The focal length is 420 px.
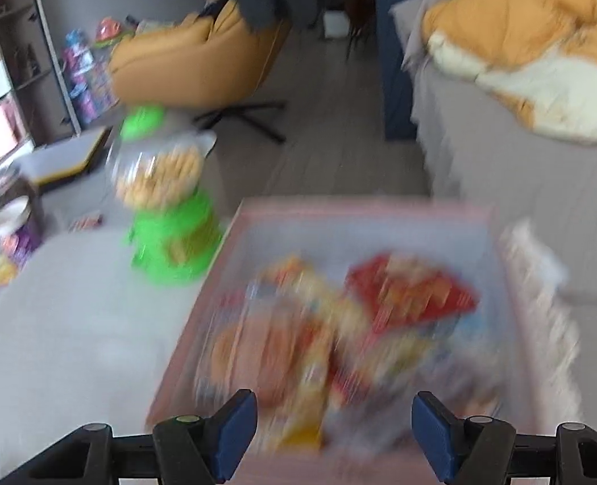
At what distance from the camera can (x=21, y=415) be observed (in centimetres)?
27.6

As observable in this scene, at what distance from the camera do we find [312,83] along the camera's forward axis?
8.093ft

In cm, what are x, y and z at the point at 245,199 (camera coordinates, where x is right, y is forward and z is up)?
(-18.8, 149.5, 15.3)

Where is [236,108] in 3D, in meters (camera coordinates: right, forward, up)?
(-0.304, 1.971, 0.649)

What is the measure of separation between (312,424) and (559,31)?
38.35 inches

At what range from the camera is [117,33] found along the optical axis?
294.1cm

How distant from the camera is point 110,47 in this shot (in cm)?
288.8

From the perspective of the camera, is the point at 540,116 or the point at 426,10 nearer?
the point at 540,116

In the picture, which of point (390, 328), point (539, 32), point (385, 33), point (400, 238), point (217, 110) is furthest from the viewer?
point (217, 110)

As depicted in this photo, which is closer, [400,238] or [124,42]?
[400,238]

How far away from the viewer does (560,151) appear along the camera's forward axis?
619 millimetres

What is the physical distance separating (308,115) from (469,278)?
1874 millimetres

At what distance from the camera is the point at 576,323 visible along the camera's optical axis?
0.37 m

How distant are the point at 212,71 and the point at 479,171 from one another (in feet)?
3.89

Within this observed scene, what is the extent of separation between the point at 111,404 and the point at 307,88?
2.38 metres

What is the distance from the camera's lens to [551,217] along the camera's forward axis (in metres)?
0.51

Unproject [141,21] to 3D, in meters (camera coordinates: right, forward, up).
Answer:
(-1.401, 3.211, 1.986)

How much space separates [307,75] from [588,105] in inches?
87.51

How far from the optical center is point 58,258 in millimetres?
442

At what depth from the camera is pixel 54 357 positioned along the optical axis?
0.32m

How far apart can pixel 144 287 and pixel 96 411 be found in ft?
0.43

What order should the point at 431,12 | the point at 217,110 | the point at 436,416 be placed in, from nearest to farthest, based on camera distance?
the point at 436,416
the point at 431,12
the point at 217,110

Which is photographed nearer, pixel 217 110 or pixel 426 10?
pixel 426 10
